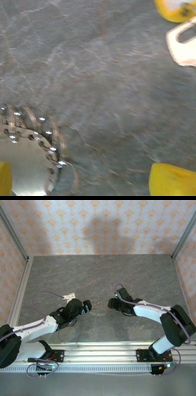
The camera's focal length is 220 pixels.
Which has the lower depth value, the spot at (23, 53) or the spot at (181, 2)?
the spot at (181, 2)
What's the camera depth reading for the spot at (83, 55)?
12.9 cm
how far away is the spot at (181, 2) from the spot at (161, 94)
4.6 cm
